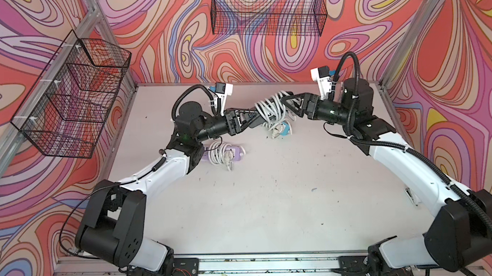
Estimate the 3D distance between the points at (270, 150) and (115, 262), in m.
0.656
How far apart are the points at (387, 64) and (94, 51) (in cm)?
121.4
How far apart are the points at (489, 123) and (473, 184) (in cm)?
18.7
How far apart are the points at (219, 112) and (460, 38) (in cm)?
78.7
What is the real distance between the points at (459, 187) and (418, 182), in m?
0.060
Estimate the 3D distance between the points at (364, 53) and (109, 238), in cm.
112.1
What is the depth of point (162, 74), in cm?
122.1
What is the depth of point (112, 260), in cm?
43.0
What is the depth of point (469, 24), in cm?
78.7
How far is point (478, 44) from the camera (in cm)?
75.5
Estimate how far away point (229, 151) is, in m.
0.914
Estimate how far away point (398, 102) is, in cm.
115.8
